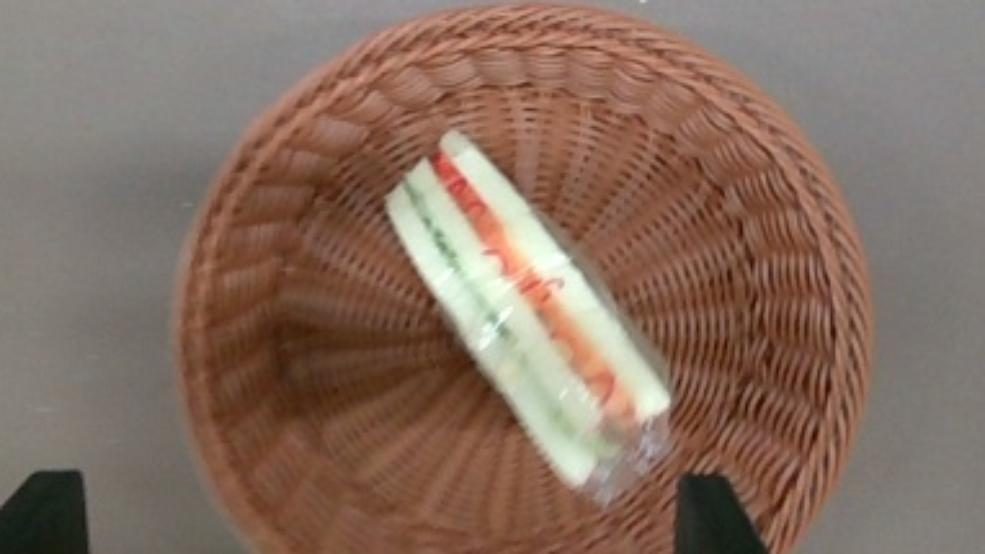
### Farther one, the sandwich or the basket?
the basket

### What's your best estimate of how long the sandwich is? A rough figure will do. Spell it out.
six inches

### Quick one: is the sandwich under 1.2 inches wide?
no

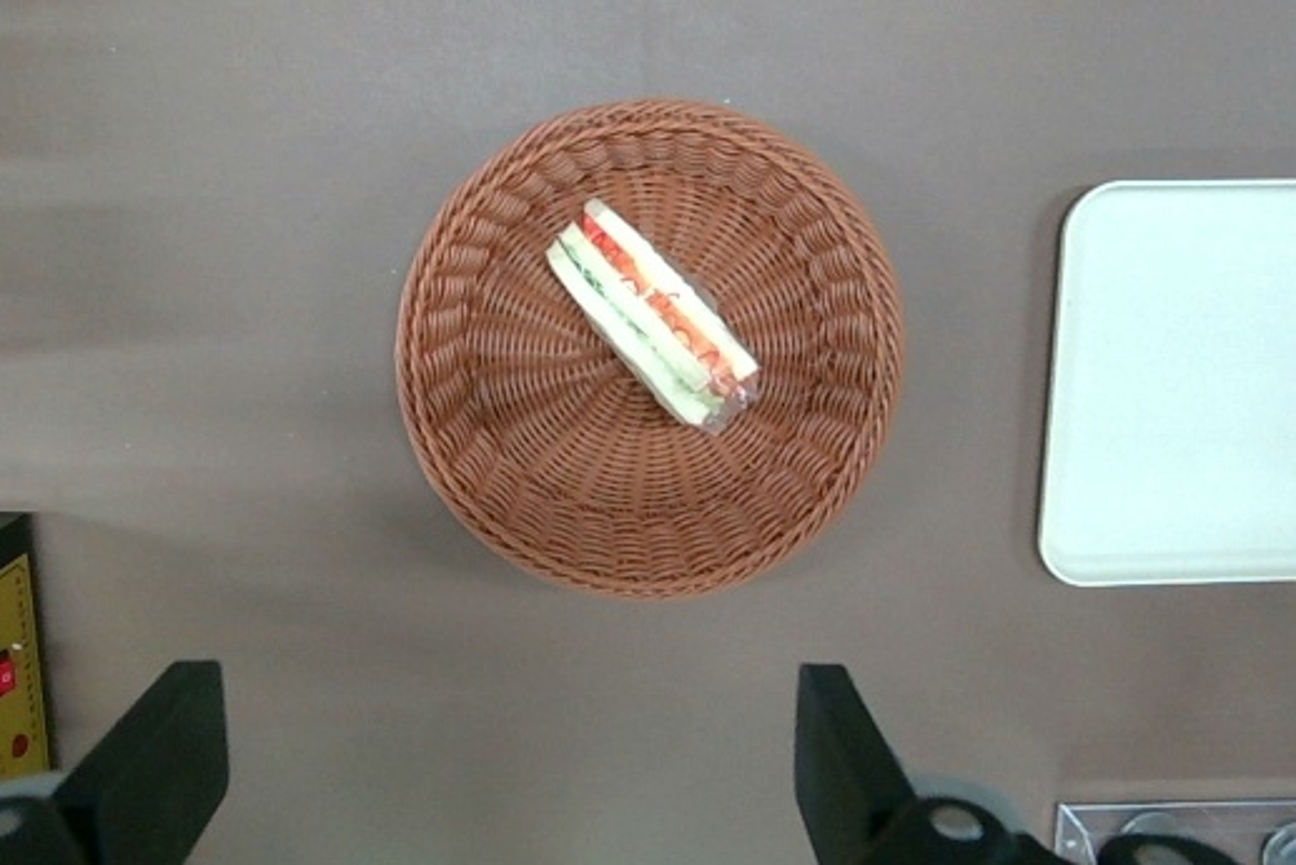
### Farther one, the sandwich or the round brown wicker basket?
the round brown wicker basket

### Quick one: is the round brown wicker basket under 5 inches wide?
no

